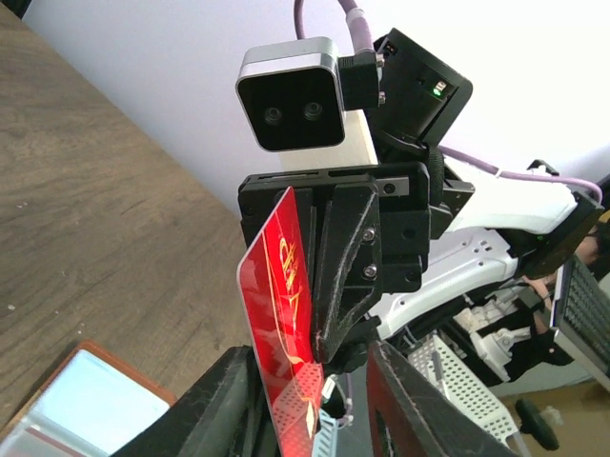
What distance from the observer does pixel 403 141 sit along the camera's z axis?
0.818 ft

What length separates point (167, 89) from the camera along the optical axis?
2.358ft

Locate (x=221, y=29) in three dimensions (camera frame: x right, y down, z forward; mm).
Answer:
(-158, -367, 671)

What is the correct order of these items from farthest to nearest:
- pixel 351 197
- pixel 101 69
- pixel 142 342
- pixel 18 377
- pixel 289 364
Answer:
1. pixel 101 69
2. pixel 142 342
3. pixel 18 377
4. pixel 351 197
5. pixel 289 364

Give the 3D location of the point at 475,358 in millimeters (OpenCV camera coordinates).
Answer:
(593, 452, 1322)

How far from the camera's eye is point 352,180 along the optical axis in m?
0.18

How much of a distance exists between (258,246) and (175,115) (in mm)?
735

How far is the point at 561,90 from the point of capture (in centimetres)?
63.4

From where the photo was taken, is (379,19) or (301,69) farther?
(379,19)

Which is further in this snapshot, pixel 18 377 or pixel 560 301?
pixel 560 301

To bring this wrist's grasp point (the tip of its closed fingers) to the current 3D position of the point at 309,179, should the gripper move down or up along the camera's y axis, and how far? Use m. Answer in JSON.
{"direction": "up", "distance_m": 0.061}

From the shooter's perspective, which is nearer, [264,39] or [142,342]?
[142,342]

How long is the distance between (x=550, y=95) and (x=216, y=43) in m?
0.60

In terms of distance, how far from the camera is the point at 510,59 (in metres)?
0.62

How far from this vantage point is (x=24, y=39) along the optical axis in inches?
24.21

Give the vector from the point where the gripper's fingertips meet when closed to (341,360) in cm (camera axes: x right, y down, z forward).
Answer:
(4.1, 12.9, 37.8)

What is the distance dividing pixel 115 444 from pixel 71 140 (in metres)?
0.42

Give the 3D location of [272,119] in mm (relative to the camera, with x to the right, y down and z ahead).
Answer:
(-16, -49, 162)

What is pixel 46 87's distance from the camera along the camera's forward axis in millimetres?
569

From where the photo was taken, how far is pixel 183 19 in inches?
26.46

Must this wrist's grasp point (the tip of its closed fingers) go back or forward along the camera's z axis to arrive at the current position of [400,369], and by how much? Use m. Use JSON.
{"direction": "back", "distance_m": 0.020}

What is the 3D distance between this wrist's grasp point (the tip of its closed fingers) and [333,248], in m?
0.06

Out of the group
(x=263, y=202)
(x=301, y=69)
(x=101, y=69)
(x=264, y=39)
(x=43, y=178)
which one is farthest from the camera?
(x=101, y=69)

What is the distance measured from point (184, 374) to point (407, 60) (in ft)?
1.21

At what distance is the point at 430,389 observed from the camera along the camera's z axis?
0.07 meters

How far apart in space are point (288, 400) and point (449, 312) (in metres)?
0.77

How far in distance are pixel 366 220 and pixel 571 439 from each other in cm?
326.7
